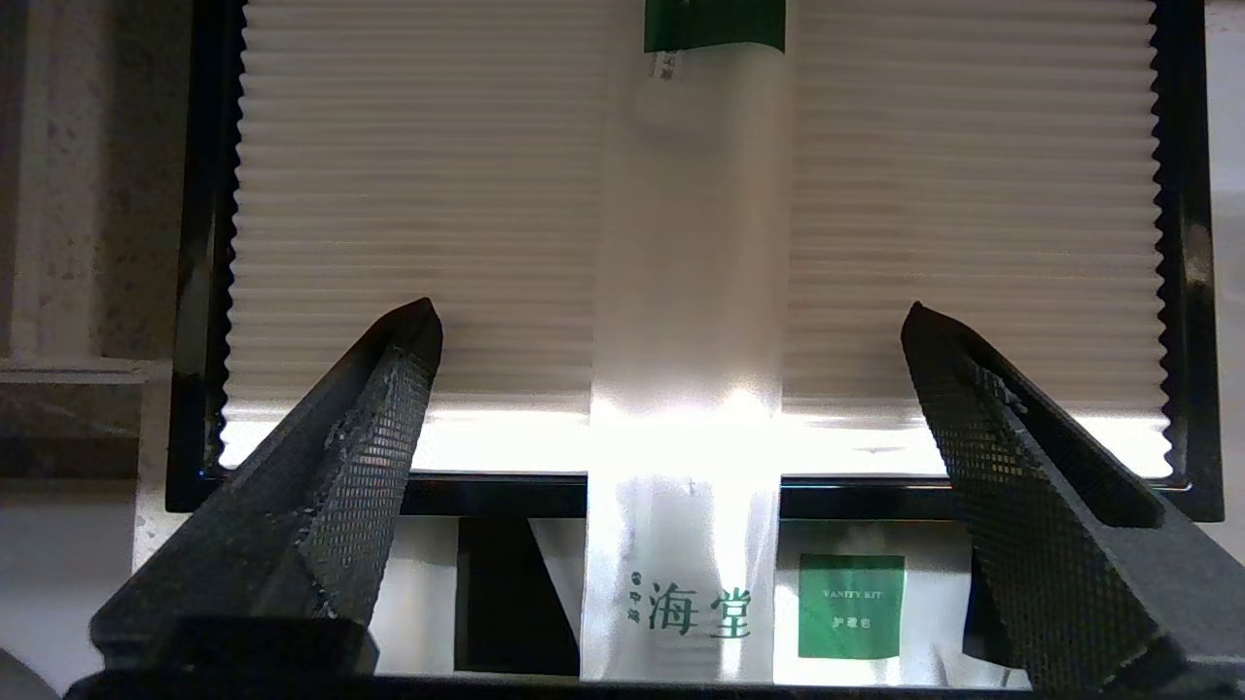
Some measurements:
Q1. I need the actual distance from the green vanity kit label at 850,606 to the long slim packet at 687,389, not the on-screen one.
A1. Approximately 9.6 cm

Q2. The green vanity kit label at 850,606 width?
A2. Approximately 2.8 cm

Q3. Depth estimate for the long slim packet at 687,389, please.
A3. Approximately 11.8 cm

